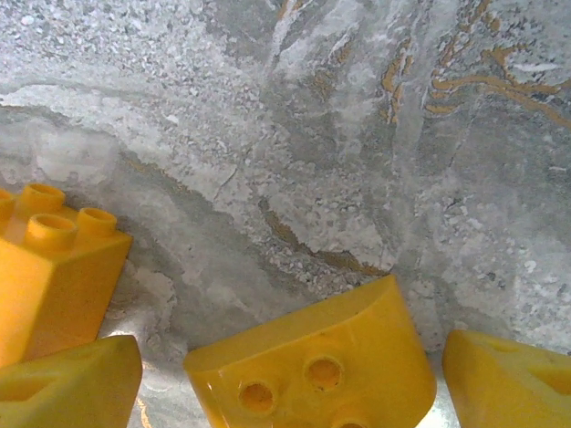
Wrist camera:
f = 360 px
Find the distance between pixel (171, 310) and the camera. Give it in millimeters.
about 104 millimeters
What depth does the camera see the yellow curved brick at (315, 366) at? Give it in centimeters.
about 8.2 centimeters
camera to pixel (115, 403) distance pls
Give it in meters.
about 0.082 meters
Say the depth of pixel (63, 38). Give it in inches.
about 3.8 inches
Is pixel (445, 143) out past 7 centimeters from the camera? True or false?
true
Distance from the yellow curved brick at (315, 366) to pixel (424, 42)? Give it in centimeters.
about 8.4 centimeters
